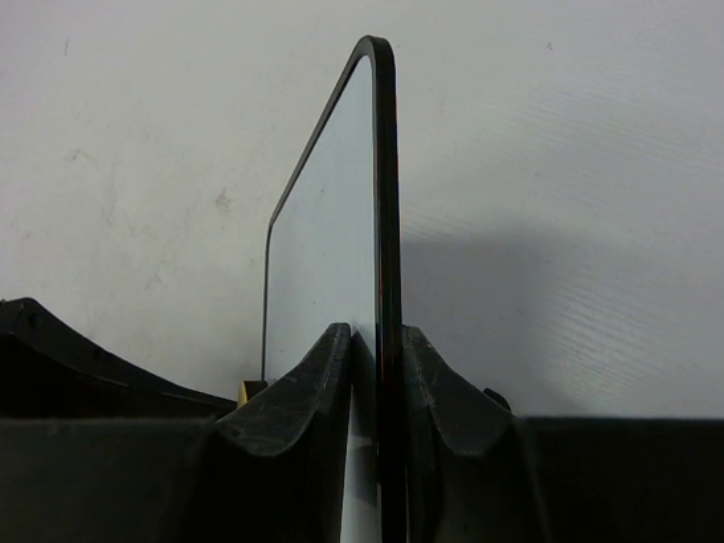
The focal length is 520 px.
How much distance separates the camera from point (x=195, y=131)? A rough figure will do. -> Roughly 16 inches
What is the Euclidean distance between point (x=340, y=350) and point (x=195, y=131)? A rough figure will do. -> Roughly 14 inches
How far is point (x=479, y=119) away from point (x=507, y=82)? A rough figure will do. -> Roughly 1 inch
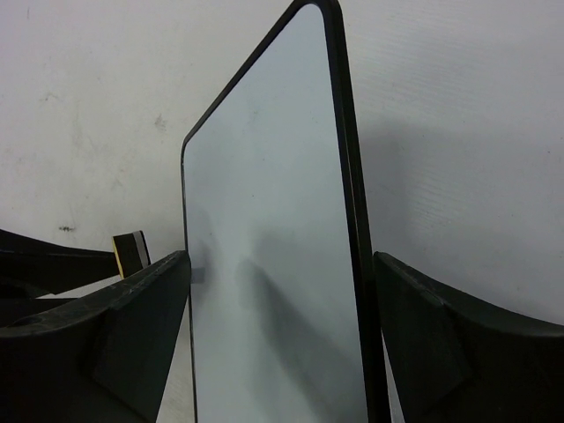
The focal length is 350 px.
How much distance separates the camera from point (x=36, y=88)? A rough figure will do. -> Roughly 17 inches
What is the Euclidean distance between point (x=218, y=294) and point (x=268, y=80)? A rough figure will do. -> Roughly 5 inches
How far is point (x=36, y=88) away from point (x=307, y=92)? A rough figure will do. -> Roughly 18 inches
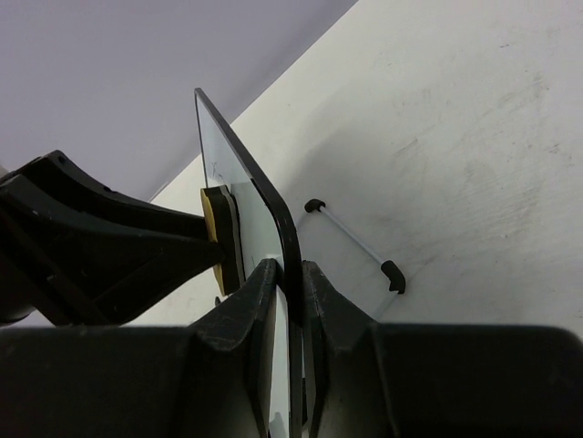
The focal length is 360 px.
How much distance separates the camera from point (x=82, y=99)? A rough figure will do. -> Roughly 27 inches
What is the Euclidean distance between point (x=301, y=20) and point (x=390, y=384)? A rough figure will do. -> Roughly 24 inches
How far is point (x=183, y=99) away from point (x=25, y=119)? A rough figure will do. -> Roughly 13 inches
